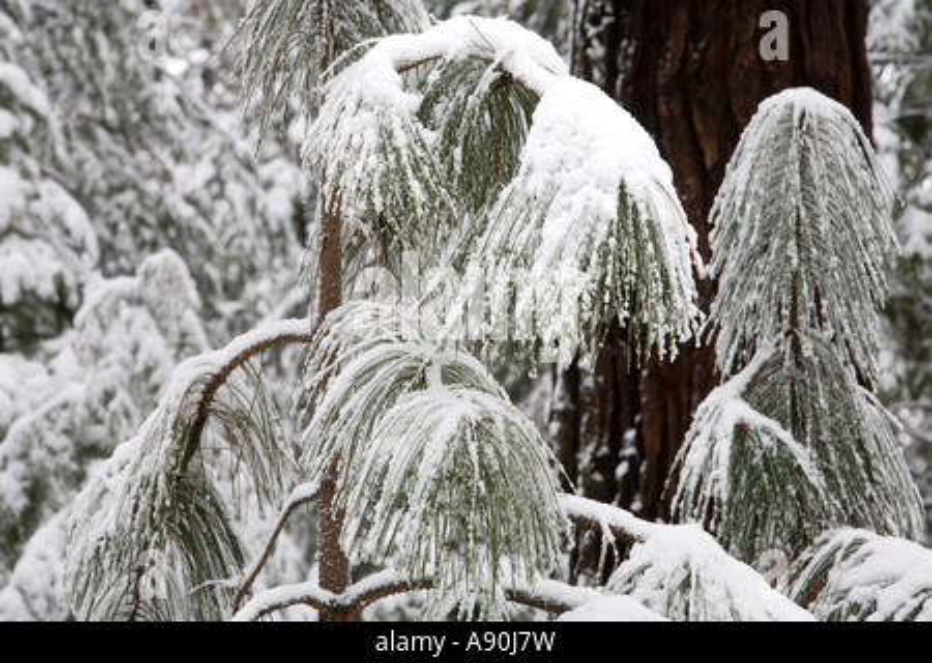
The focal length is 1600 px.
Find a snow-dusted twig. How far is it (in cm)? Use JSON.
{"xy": [270, 543], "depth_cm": 199.0}
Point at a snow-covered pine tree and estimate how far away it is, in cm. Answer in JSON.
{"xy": [796, 342], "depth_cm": 217.6}
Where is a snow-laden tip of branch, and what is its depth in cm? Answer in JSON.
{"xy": [429, 460], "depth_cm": 156.0}
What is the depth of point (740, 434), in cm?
209.7
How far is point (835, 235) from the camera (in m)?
2.08
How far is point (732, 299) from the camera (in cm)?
214.4
